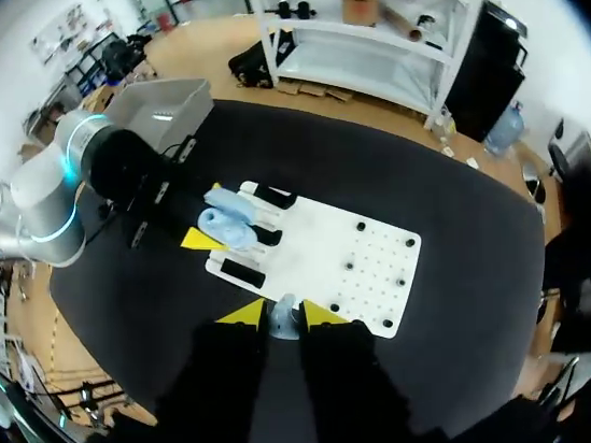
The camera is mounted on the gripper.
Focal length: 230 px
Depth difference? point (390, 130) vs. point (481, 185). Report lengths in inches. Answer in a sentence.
Taking point (481, 185) as the reference, point (390, 130) is farther away by 35.9 inches.
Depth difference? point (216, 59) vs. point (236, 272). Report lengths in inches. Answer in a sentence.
Taking point (236, 272) as the reference, point (216, 59) is farther away by 57.9 inches.
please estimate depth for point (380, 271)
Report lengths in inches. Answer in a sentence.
The distance from the camera to point (380, 271) is 11.9 inches.
